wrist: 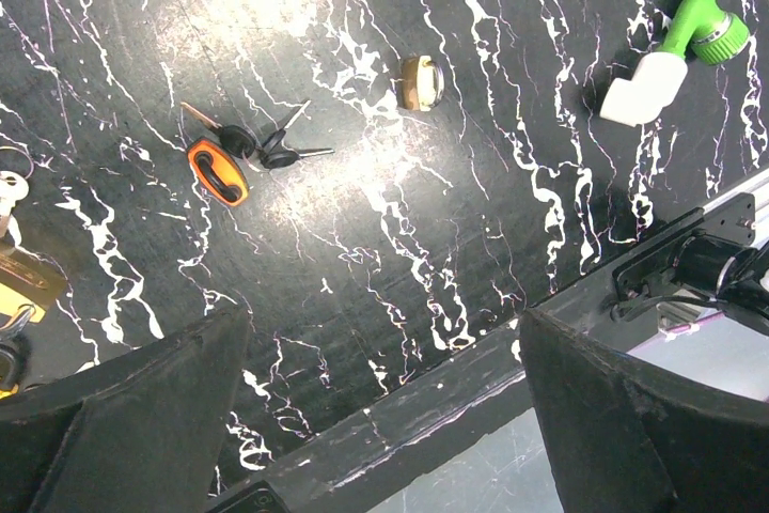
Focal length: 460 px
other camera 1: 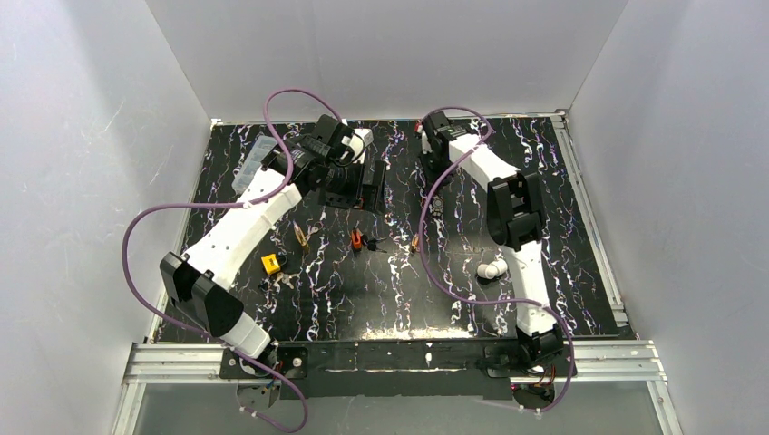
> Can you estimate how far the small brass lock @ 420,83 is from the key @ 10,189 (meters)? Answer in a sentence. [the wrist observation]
The actual distance between the key @ 10,189 and the small brass lock @ 420,83 is close to 0.272 meters.
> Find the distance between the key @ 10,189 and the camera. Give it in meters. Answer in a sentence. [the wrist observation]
The estimated depth of the key @ 10,189 from the camera is 0.284 meters.
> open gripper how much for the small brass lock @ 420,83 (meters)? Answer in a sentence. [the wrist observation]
The real width of the small brass lock @ 420,83 is roughly 0.030 meters.
